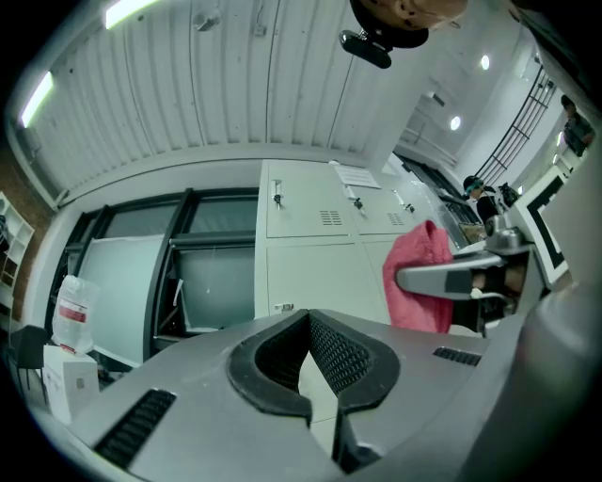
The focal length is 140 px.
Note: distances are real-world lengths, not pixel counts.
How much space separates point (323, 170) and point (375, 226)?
35.2 centimetres

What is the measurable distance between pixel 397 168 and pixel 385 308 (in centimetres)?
250.0

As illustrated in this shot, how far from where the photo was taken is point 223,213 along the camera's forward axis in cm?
147.2

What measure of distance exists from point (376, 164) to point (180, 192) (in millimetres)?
2408

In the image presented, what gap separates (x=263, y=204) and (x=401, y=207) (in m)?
0.595

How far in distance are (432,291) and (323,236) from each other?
328 mm

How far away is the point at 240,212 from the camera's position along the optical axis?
150.9cm

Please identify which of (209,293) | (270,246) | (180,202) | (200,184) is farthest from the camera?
(200,184)

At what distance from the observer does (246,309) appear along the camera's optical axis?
1.073 meters

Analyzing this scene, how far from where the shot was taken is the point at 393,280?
0.452 feet

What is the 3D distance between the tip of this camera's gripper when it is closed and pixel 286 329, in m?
0.038

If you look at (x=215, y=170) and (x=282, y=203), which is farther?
(x=215, y=170)

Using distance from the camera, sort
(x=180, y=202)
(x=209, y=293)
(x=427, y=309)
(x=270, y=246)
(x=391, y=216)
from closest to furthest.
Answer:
(x=427, y=309) → (x=270, y=246) → (x=391, y=216) → (x=209, y=293) → (x=180, y=202)

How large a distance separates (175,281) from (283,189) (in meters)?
1.298

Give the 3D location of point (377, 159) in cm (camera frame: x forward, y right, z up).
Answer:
(145.2, 86.5, 95.1)

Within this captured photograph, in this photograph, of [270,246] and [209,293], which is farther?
[209,293]

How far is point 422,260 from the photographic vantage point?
11.8 cm

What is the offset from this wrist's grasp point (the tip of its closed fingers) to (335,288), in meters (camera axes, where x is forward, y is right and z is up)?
(0.228, 0.068, -0.068)

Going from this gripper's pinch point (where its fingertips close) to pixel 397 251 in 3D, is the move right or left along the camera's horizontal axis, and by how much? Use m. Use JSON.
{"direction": "right", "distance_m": 0.097}

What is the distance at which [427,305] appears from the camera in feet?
0.355

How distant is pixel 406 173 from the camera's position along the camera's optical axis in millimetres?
1921

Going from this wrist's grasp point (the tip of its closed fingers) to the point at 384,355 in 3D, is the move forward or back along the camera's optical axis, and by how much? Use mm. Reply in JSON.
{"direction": "back", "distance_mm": 66}

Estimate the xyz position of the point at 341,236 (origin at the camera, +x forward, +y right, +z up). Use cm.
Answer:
(42.8, 11.4, 0.9)

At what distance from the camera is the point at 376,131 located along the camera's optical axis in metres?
1.284

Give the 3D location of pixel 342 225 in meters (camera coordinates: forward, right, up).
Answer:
(0.454, 0.124, 0.046)

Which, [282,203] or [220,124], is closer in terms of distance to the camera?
[282,203]

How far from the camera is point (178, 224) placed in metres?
1.119
